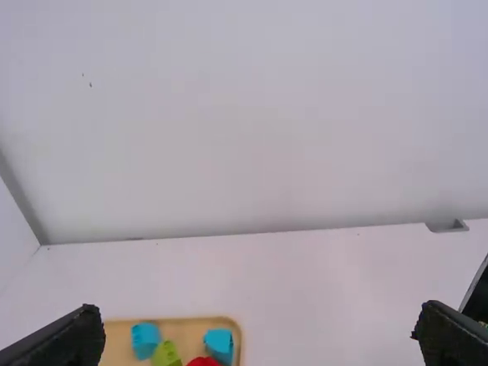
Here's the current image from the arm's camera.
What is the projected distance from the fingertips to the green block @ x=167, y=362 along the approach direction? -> roughly 7.0 in
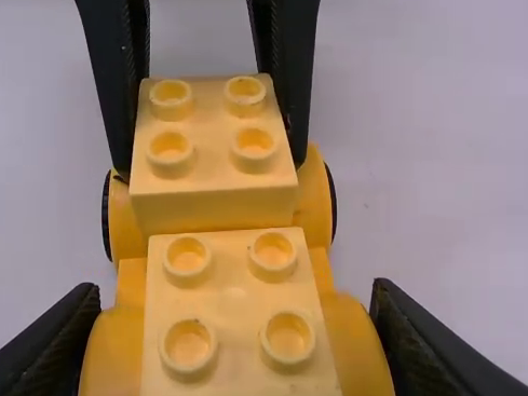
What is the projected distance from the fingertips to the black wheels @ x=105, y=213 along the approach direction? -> roughly 0.8 in
